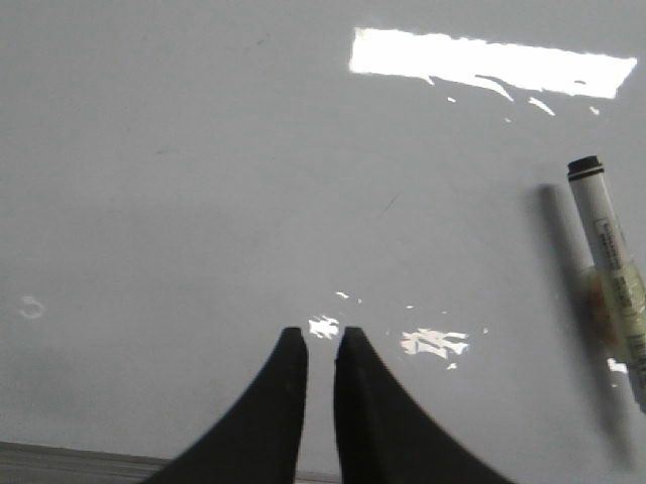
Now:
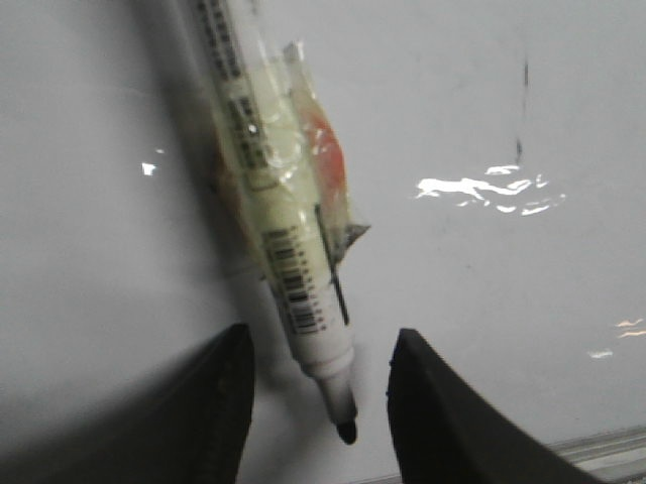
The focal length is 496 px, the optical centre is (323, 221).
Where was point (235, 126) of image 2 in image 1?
[617, 288]
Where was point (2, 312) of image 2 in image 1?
[495, 365]
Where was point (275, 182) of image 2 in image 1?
[635, 312]
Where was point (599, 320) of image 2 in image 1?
out of view
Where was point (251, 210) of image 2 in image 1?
[622, 325]
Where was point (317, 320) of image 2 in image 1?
out of view
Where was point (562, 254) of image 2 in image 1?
out of view
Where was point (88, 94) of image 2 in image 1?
[536, 273]
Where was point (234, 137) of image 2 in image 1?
[615, 293]
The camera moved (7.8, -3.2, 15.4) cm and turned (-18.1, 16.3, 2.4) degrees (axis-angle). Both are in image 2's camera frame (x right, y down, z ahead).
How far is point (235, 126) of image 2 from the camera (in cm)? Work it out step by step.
In image 1: (617, 288)
Lens distortion: small
Corrected for the turn = (617, 288) rotated by (18.1, -16.3, -2.4) degrees = (450, 122)
Parallax in x = 450 - 235 = 215 px
Pixels from centre = 450 - 323 = 127 px
Depth = (focal length · move right - pixels from centre · move ahead) / parallax = (496 · 7.8 - 127 · 15.4) / 215 = (3868.8 - 1955.8) / 215 = 1913 / 215 = 8.9 cm
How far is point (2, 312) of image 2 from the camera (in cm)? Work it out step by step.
In image 1: (495, 365)
Lens distortion: small
Corrected for the turn = (495, 365) rotated by (18.1, -16.3, -2.4) degrees = (345, 196)
Parallax in x = 345 - 2 = 343 px
Pixels from centre = 345 - 323 = 22 px
Depth = (focal length · move right - pixels from centre · move ahead) / parallax = (496 · 7.8 - 22 · 15.4) / 343 = (3868.8 - 338.8) / 343 = 3530 / 343 = 10.3 cm
